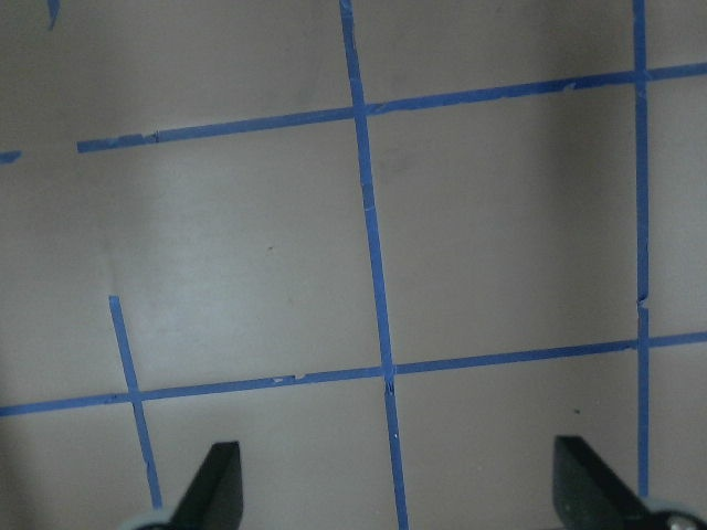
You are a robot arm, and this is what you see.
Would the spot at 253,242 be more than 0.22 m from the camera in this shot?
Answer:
yep
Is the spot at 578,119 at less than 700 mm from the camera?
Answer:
yep
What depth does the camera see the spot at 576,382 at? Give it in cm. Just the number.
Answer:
48.8
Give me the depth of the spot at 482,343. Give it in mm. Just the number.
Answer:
482
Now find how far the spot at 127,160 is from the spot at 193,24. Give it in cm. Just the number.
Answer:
13.0
